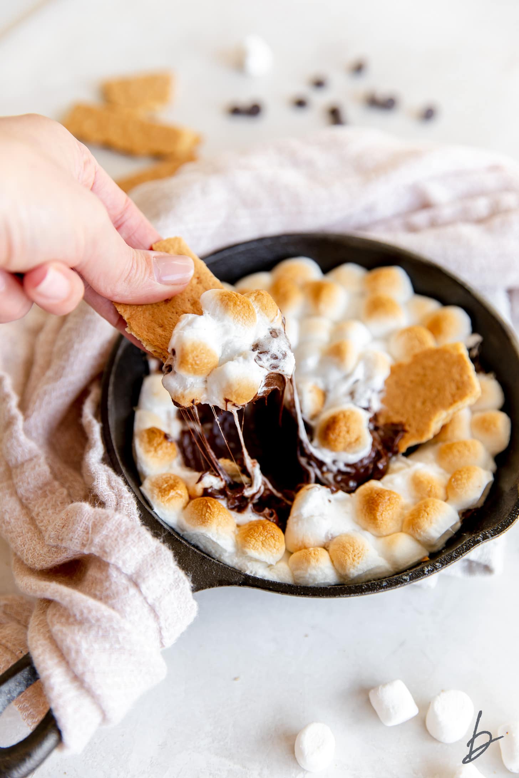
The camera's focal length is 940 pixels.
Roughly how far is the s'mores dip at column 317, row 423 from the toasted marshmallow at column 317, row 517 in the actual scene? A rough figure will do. around 0.05 m
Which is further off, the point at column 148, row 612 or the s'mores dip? the s'mores dip
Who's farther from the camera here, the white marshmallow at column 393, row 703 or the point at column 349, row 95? the point at column 349, row 95
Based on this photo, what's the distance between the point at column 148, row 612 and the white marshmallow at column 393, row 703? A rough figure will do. around 0.11 m
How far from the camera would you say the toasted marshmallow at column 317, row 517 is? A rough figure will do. around 0.40 m
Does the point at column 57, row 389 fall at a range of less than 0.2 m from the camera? no
